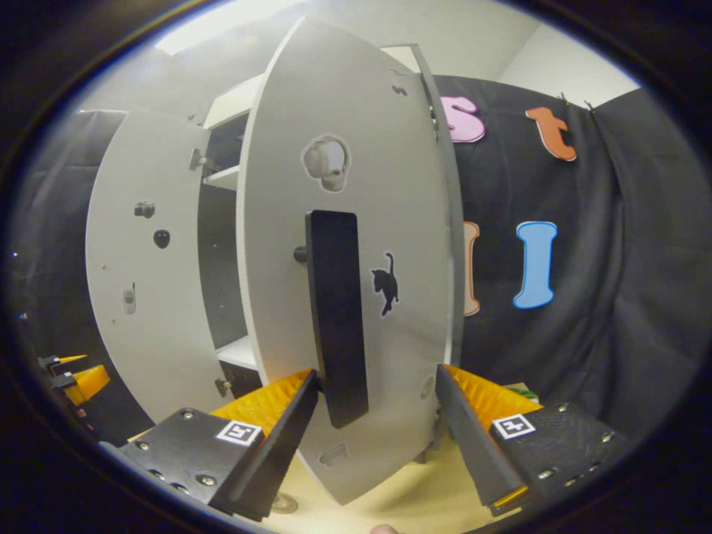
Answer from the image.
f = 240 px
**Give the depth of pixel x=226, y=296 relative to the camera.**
about 0.525 m

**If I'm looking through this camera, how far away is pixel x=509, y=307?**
about 0.586 m

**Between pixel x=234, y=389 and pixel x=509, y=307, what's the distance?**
about 0.803 m

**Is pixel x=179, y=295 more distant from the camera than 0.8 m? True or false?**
false

